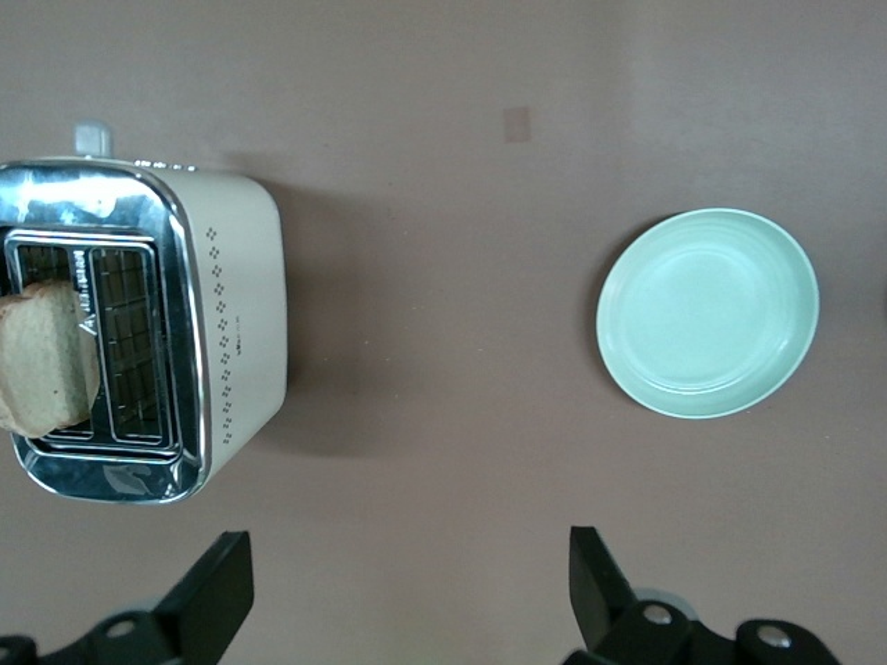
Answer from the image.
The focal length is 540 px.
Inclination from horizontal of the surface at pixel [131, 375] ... 86 deg
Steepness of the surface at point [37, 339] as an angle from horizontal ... 80 deg
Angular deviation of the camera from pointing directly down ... 14 deg
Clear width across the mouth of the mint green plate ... 7 inches
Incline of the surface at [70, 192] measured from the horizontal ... 2 deg
